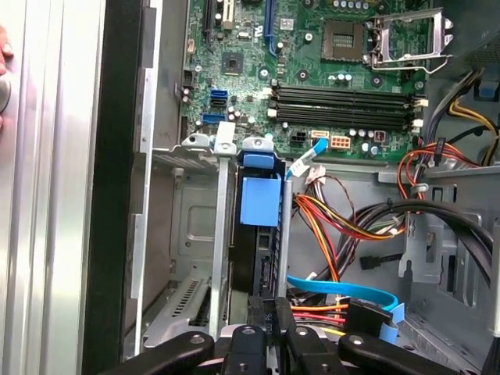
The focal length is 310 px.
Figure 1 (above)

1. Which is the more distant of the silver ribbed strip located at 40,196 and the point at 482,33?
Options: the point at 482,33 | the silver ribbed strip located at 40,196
the silver ribbed strip located at 40,196
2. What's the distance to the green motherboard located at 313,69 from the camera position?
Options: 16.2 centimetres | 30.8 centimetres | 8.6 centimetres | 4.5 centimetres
30.8 centimetres
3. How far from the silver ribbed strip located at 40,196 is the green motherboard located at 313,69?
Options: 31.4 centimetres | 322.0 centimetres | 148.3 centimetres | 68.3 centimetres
31.4 centimetres
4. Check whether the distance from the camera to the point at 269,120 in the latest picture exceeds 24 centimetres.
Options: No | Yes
Yes
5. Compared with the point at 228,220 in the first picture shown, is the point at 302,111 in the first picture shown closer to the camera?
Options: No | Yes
No
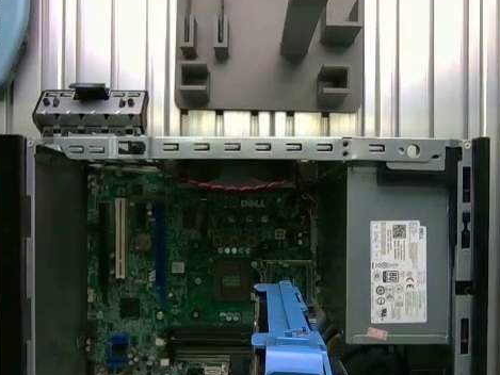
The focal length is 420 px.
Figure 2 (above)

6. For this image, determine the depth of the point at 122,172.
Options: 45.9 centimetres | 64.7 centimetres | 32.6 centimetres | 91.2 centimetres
45.9 centimetres
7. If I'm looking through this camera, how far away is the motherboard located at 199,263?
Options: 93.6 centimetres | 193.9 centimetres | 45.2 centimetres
45.2 centimetres
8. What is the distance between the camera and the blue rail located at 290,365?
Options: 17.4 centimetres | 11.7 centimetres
11.7 centimetres
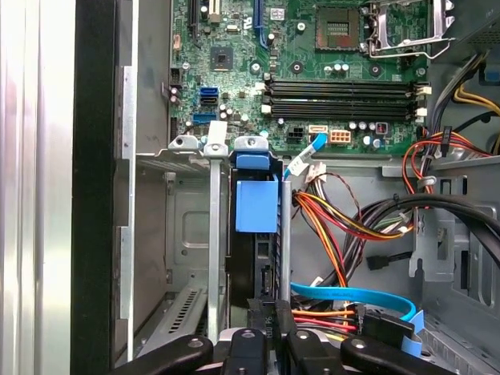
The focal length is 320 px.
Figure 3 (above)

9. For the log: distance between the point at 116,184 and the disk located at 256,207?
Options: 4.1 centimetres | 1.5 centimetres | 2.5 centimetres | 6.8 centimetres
6.8 centimetres
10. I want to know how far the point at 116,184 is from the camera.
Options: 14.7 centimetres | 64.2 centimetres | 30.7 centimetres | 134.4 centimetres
14.7 centimetres
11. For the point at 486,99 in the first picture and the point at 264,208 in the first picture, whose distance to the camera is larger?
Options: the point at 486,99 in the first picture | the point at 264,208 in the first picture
the point at 486,99 in the first picture
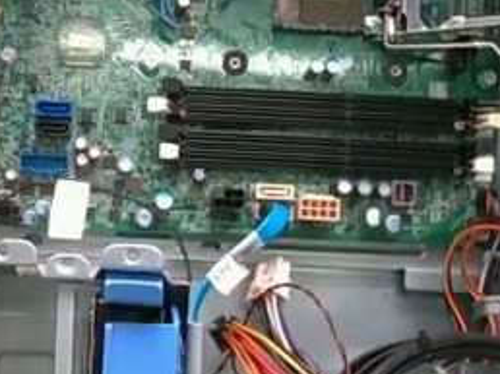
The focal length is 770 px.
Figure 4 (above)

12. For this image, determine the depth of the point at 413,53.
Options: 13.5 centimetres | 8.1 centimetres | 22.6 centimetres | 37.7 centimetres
37.7 centimetres
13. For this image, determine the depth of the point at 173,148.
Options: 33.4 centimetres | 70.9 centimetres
33.4 centimetres
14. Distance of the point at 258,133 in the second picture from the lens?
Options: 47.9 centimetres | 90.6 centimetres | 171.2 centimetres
47.9 centimetres
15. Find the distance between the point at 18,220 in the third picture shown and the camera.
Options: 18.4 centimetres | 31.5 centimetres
31.5 centimetres
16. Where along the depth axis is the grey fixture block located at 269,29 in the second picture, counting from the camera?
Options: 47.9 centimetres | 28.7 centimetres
47.9 centimetres
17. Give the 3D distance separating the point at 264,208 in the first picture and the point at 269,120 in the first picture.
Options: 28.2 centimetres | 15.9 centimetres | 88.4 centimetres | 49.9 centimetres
15.9 centimetres
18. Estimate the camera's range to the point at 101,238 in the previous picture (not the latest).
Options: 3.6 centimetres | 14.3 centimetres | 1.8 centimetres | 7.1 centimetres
14.3 centimetres
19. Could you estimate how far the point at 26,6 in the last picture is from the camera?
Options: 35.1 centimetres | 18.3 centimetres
35.1 centimetres
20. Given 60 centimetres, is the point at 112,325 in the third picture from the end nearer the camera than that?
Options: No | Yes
Yes
